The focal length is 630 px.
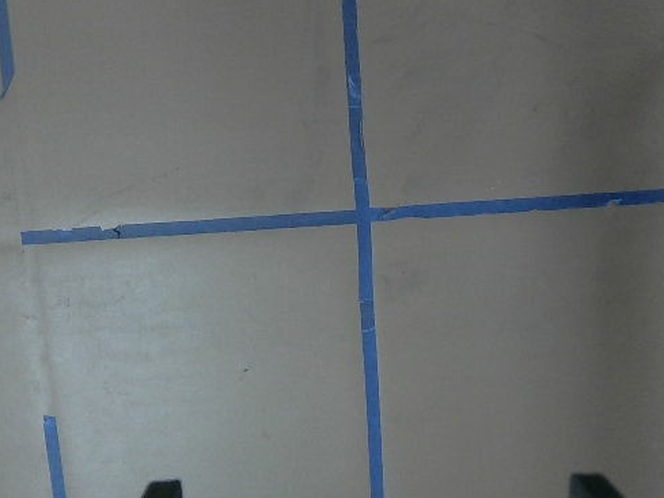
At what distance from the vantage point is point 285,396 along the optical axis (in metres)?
0.468

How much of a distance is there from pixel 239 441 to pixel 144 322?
11.5 centimetres

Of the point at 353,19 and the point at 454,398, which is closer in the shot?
the point at 353,19

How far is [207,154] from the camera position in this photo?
44.6 centimetres

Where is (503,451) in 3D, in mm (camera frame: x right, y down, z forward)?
(129, 152, 471)

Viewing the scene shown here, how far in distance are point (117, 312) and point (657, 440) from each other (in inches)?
16.29

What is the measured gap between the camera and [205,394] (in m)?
0.469

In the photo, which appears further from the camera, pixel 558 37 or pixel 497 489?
pixel 497 489

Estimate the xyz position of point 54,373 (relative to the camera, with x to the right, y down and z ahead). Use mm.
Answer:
(-208, 94, 469)

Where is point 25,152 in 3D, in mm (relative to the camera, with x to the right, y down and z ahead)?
(-219, -69, 448)

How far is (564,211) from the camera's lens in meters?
0.448

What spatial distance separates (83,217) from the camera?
0.453 metres

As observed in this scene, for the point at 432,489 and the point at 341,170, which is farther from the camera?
the point at 432,489

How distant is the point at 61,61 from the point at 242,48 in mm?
127

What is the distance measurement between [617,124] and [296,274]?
0.249 metres

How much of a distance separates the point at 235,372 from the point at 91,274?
0.127 m

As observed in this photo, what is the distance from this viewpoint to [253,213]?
1.481 ft

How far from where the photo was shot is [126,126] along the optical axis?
44.5cm

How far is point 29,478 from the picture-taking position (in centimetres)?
47.9

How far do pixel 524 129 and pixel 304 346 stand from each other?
0.221 metres

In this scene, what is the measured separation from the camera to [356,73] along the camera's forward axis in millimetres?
438
